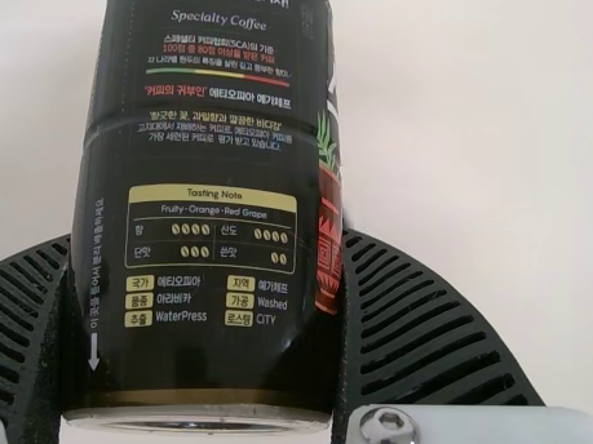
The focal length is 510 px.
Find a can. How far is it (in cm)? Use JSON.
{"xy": [202, 327], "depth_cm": 8.7}
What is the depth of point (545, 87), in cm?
32.0
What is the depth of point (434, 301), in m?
0.092
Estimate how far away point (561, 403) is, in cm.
23.3
